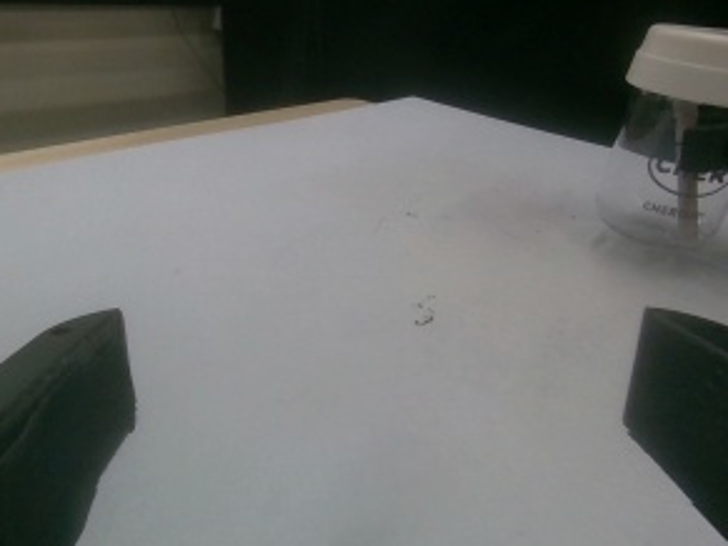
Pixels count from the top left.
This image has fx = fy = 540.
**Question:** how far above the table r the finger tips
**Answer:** ~3.2 inches.

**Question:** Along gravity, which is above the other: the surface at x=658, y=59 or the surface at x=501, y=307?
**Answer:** The surface at x=658, y=59.

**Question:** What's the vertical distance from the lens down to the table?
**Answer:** ~5.7 inches.

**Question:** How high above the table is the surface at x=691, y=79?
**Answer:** ~4.4 inches.

